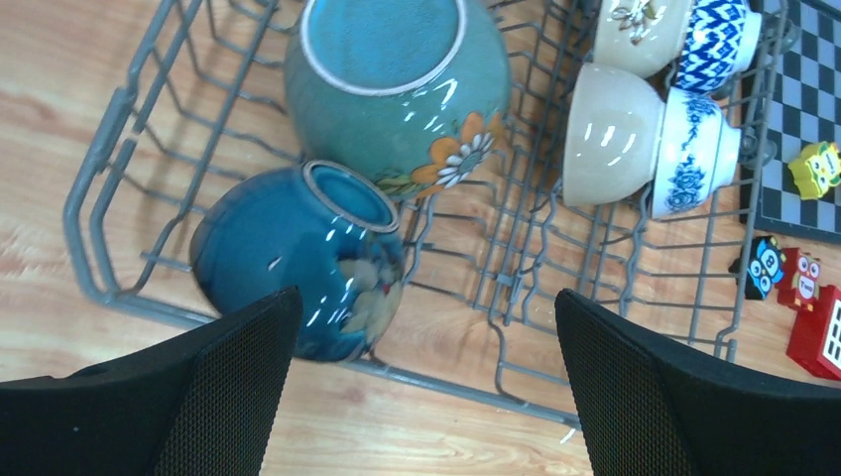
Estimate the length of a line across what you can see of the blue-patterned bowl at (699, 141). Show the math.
Real size: about 9.5 cm
Edges: (688, 211), (707, 96)
Size in pixels = sqrt((707 - 688)^2 + (211 - 96)^2) = 117 px
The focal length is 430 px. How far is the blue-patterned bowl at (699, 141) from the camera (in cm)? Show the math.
Depth = focal length * real size / size in pixels = 430 * 9.5 / 117 = 34.9 cm
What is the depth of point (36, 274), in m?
0.253
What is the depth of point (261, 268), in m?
0.197
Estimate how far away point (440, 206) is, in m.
0.355
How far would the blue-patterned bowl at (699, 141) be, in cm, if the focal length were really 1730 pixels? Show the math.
Depth = focal length * real size / size in pixels = 1730 * 9.5 / 117 = 140.5 cm
